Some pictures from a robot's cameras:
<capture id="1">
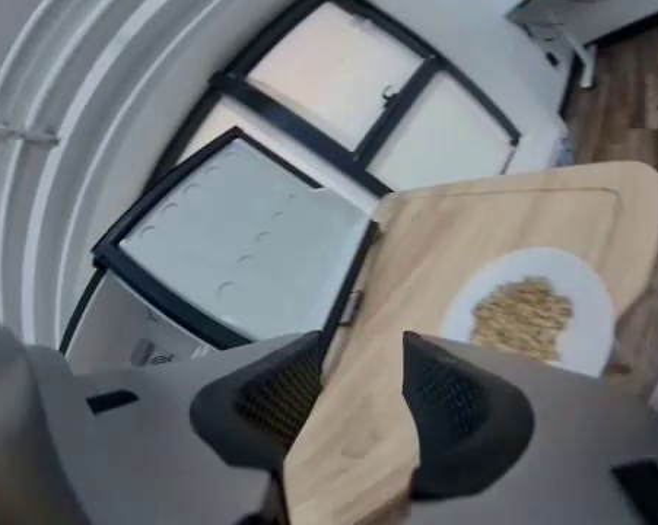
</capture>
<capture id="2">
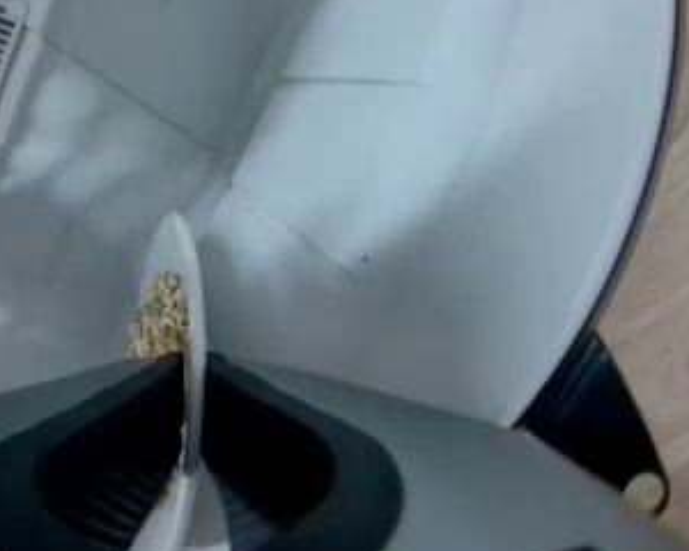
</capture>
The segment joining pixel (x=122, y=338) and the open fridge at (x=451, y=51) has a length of 26.1 centimetres.
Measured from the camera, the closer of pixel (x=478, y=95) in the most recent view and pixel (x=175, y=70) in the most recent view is pixel (x=478, y=95) in the most recent view.
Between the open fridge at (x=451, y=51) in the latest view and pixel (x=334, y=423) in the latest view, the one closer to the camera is pixel (x=334, y=423) in the latest view.
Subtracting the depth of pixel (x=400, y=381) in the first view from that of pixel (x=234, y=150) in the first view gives 21.5 centimetres.
